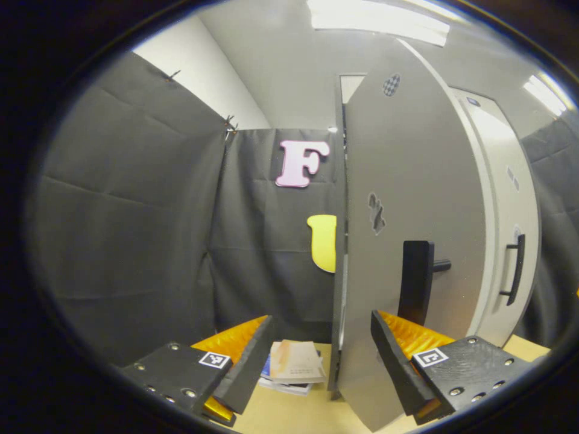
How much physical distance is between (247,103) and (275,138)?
1458 millimetres

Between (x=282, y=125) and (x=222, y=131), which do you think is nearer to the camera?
(x=222, y=131)

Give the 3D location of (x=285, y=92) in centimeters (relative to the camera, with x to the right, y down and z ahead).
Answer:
(-13.0, -187.9, 207.3)

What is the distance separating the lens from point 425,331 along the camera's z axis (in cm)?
7.7

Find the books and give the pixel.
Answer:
[292, 367]

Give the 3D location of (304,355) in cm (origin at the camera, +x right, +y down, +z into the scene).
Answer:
(3.4, 63.5, 59.0)

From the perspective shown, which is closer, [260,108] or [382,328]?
[382,328]

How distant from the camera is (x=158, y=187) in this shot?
0.673 meters

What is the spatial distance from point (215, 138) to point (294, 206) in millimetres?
660

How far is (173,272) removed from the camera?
707 millimetres

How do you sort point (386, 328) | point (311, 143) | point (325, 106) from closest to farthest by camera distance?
point (386, 328), point (311, 143), point (325, 106)

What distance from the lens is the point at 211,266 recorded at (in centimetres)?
93.1

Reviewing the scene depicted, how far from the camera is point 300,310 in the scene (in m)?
0.880

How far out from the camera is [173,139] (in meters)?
0.713

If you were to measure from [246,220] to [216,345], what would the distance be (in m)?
0.929

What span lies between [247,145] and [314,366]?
4.328ft

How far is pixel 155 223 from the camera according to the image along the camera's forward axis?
25.86 inches

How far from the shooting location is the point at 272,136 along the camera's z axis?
1.124m
